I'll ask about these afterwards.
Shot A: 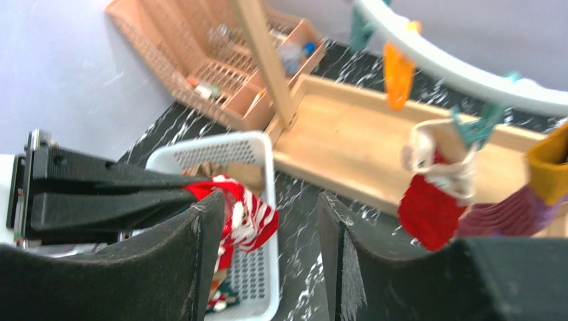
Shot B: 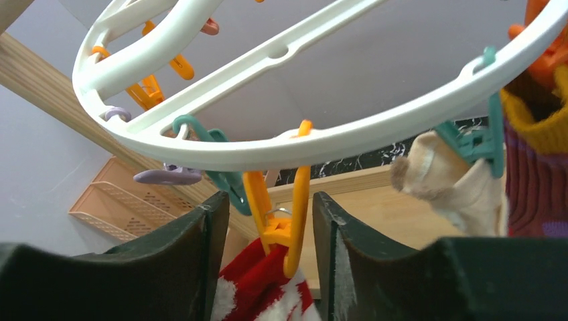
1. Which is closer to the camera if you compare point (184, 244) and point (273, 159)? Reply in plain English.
Looking at point (184, 244) and point (273, 159), what sits nearer the lens is point (184, 244).
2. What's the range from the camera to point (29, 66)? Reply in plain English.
The image puts point (29, 66) at a depth of 30.9 cm.
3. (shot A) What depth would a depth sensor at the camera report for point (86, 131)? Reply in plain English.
Point (86, 131) is at a depth of 69.0 cm.
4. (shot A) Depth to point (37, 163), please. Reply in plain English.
Seen from the camera, point (37, 163) lies at a depth of 18.6 cm.
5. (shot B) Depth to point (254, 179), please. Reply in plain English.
From where the picture was taken, point (254, 179) is about 11.7 cm away.
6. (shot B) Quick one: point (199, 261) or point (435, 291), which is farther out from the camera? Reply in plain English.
Comparing point (199, 261) and point (435, 291), the more distant object is point (199, 261).
